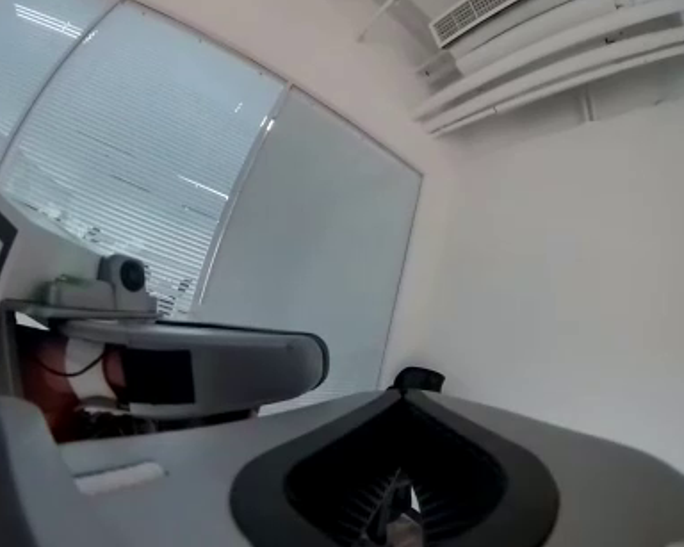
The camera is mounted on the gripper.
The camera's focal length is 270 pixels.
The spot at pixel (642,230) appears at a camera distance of 29 inches.
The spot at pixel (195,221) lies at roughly 47 inches from the camera.
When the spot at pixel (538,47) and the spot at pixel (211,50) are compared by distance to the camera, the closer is the spot at pixel (538,47).
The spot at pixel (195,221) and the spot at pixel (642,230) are 80 inches apart.
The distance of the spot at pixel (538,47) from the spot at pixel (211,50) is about 68 inches.
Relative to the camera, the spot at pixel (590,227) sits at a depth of 38 inches.
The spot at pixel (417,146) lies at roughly 71 inches from the camera.
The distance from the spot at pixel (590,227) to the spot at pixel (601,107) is 32 inches.
